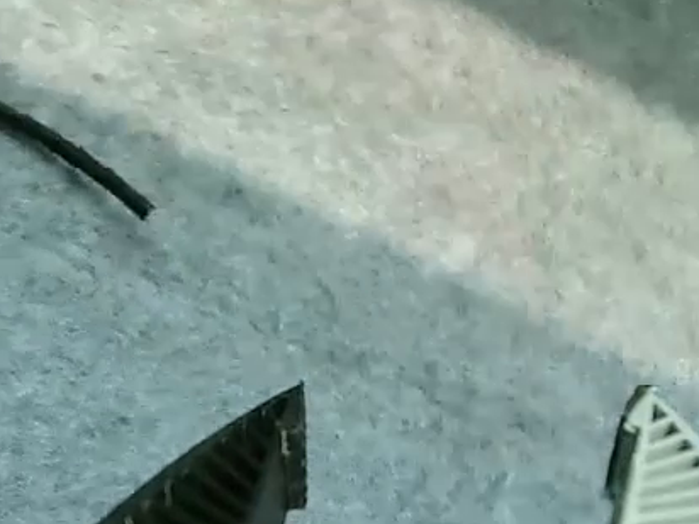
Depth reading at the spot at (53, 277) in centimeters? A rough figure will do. Roughly 22 cm.
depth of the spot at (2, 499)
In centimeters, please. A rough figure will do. Somewhere near 22 cm.
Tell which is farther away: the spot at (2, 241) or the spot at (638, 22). The spot at (638, 22) is the more distant one.
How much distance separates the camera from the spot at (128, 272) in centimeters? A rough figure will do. About 22 cm from the camera.
